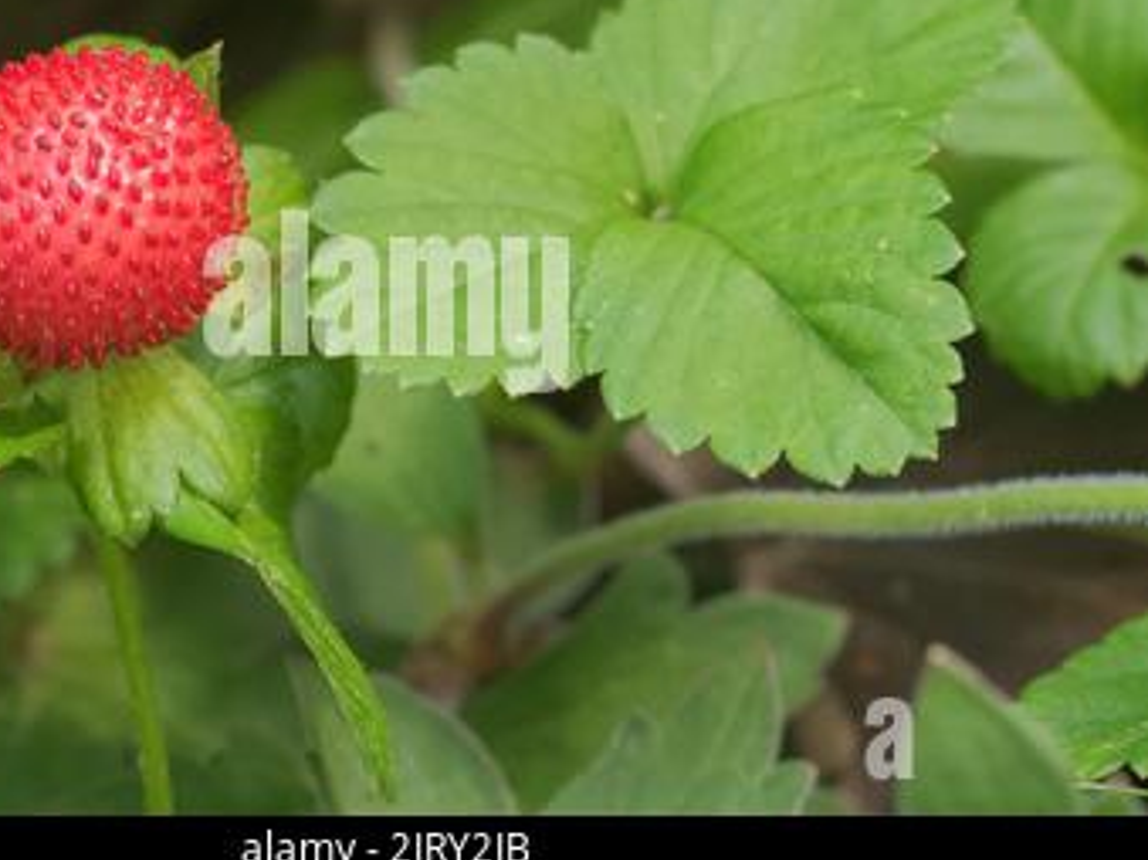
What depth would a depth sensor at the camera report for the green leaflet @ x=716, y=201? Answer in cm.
16.5
